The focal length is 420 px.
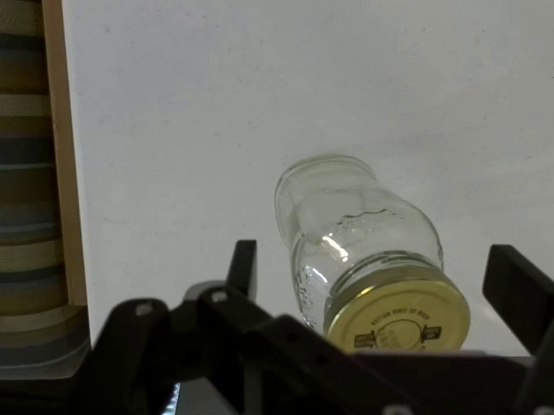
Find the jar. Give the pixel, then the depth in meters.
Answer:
(360, 221), 0.212 meters

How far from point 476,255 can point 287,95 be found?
22.5cm

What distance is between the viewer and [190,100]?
312 mm

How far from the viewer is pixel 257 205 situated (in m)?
0.34

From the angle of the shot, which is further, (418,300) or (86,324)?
(86,324)

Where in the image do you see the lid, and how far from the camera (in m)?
(398, 314), 0.180 m

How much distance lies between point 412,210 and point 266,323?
0.15m

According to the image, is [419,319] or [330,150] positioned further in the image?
[330,150]

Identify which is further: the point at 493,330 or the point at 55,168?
the point at 493,330

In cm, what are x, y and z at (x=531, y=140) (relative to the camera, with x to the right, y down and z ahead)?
(21.3, -5.6, 34.4)

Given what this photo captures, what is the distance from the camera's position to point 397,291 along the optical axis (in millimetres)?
174

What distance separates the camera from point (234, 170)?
33.4 centimetres

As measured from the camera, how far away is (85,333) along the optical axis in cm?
45.0

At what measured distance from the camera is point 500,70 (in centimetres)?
32.2

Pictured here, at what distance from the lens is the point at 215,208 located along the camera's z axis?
1.126 ft

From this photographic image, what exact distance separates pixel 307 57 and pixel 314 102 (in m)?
0.03

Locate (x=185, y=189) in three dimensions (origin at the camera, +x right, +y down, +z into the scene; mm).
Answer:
(-71, -14, 335)

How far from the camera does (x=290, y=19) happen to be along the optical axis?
11.74 inches

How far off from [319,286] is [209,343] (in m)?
0.10
